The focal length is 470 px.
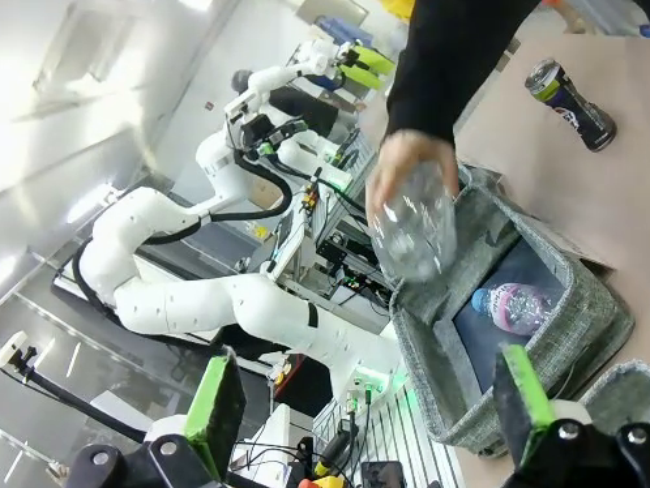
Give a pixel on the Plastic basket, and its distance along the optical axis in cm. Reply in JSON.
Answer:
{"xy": [595, 320], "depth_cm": 36.9}

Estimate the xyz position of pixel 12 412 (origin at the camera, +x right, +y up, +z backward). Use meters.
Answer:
(-1.932, -1.032, -2.345)

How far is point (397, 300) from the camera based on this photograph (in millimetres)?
676

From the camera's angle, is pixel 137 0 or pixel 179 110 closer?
pixel 137 0

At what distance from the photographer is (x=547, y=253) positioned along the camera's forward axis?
1.382 ft

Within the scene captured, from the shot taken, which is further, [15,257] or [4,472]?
[15,257]

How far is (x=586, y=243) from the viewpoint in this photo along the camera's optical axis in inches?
19.80

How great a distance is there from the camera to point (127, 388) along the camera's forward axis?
3.21 metres

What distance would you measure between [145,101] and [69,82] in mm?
1370

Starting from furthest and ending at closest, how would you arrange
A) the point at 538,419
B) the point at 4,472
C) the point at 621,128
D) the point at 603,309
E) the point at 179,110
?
1. the point at 179,110
2. the point at 4,472
3. the point at 621,128
4. the point at 603,309
5. the point at 538,419

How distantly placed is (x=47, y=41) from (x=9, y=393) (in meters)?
2.12

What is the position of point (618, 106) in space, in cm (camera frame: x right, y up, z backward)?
(40.6, 19.3, -55.3)

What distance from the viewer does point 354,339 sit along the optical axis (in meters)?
1.04

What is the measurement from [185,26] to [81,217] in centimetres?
196.8

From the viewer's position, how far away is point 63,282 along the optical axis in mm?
3274

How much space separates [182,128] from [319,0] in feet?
7.89

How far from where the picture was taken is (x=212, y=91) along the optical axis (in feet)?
16.87

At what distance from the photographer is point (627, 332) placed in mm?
380
